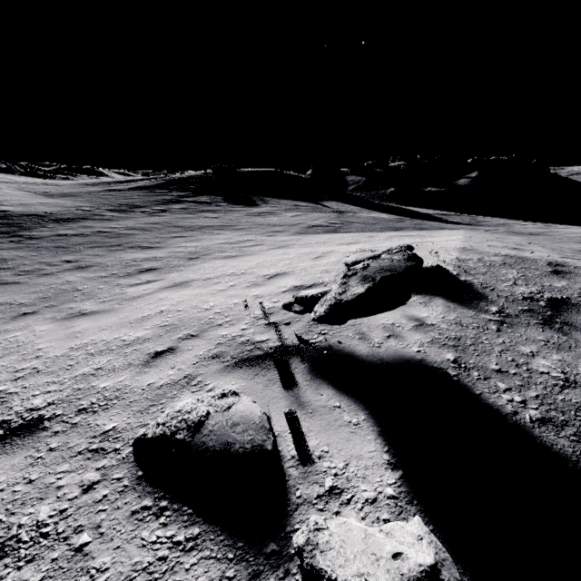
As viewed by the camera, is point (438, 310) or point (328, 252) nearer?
point (438, 310)

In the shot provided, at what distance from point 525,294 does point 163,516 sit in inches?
178

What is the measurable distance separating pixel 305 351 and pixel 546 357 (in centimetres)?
221

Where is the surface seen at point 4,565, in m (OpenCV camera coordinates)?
(-1.49, 1.43, 1.52)

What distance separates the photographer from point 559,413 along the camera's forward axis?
208 cm

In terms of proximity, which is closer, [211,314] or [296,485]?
[296,485]

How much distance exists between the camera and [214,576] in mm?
1346

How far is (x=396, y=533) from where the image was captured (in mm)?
1243

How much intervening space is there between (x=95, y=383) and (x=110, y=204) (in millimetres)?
19696

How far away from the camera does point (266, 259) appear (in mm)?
7316

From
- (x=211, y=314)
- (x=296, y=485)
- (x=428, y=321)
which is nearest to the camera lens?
(x=296, y=485)

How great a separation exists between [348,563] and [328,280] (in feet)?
13.1

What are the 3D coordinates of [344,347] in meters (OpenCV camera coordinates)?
(0.55, 0.58, 2.96)

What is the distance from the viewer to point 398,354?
2709 mm

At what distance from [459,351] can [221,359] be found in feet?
7.71

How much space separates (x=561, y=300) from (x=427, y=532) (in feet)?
12.8

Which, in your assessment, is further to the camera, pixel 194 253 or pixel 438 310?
pixel 194 253

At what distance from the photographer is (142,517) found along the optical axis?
5.41 ft

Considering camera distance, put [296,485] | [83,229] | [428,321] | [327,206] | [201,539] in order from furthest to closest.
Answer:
[327,206], [83,229], [428,321], [296,485], [201,539]

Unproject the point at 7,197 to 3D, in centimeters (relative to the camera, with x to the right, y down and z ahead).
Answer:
(-1888, -621, 1939)

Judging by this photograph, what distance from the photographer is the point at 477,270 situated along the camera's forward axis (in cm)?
452

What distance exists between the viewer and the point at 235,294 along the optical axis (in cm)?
491

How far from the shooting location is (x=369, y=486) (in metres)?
1.63
